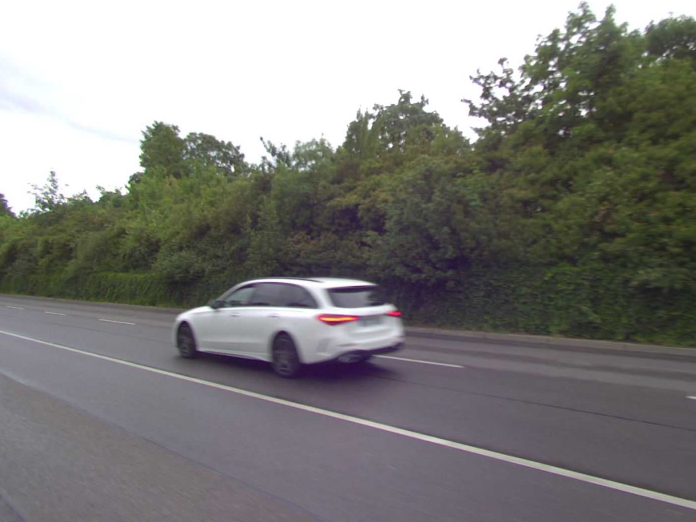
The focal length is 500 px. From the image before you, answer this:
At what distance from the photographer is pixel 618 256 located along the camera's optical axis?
1007 cm

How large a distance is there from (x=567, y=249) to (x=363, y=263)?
5855mm

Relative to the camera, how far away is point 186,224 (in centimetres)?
2147

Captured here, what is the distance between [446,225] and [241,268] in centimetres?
990

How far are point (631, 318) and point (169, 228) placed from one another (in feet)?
69.5

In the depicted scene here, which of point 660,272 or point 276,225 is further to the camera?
point 276,225

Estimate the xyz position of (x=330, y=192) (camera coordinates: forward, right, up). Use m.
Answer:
(17.88, -0.62, 2.40)

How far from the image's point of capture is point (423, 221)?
12.3m

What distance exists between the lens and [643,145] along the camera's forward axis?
11.0m

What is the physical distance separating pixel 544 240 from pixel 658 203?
2402mm

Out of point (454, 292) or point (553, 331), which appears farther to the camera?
point (454, 292)

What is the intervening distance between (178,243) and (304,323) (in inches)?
695

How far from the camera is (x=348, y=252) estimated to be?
51.0 feet

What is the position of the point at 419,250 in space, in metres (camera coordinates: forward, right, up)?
(12.54, 1.82, 0.27)

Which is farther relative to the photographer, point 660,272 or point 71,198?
point 71,198

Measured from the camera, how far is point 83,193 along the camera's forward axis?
1699 inches

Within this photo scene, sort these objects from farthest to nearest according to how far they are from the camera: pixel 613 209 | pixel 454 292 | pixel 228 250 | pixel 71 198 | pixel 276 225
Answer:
pixel 71 198
pixel 228 250
pixel 276 225
pixel 454 292
pixel 613 209

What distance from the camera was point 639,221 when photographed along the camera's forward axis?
9.50 meters

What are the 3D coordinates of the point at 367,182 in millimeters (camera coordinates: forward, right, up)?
(16283, 652, 2495)

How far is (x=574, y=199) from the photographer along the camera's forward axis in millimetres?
10990

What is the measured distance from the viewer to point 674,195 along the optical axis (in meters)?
9.91

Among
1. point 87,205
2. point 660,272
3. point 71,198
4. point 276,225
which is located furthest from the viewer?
point 71,198

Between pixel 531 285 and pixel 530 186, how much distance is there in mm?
2656
